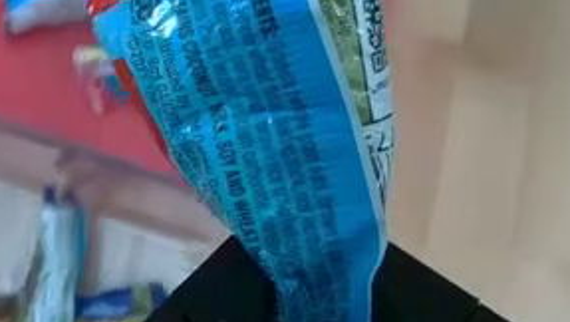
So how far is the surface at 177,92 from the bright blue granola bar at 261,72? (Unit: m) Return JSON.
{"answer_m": 0.011}
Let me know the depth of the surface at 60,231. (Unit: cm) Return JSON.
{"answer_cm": 32.3}
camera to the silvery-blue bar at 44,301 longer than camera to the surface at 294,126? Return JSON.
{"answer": true}
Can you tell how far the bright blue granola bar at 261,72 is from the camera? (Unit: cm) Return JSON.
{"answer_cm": 7.4}
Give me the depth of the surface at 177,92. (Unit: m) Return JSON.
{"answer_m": 0.076}
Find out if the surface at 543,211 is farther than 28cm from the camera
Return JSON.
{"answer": true}
